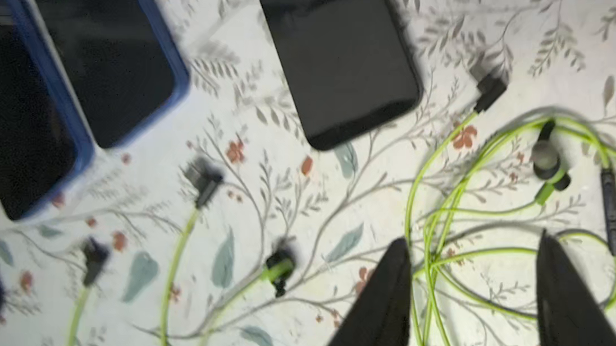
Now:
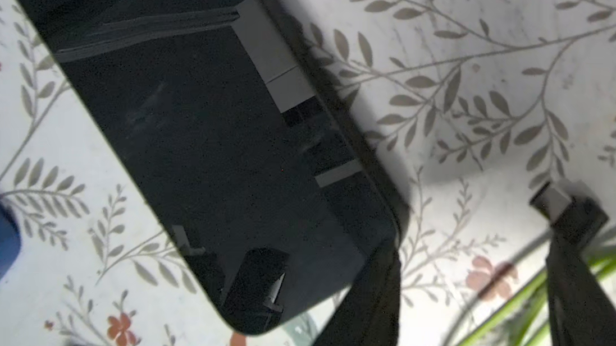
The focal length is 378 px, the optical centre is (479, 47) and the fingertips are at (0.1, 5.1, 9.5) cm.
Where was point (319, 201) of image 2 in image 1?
[377, 76]
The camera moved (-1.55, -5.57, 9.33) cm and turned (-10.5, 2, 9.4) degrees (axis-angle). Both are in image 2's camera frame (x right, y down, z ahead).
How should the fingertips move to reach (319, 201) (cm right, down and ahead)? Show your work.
In image 1: (377, 76)
Lens distortion: small
With the camera's turn undone = (377, 76) rotated by (10.5, -2, -9.4) degrees = (363, 24)
Disparity in y = 24 − 201 = -177 px
Pixels from centre = 24 − 47 = -23 px
Depth = (focal length × move down − pixels from centre × move ahead) / disparity = (378 × (-5.57) − (-23) × 9.33) / (-177) = (-2105.46 − (-214.59)) / (-177) = -1890.87 / (-177) = 10.7 cm
Right of the camera ≈ -4.5 cm
Down from the camera ≈ 4.1 cm
From the fingertips = (right, down, depth) − fingertips = (-4.5, 4.1, 10.7) − (0.1, 5.1, 9.5) = (-4.6, -1.0, 1.2) cm
Would the fingertips close on that exact spot? maybe
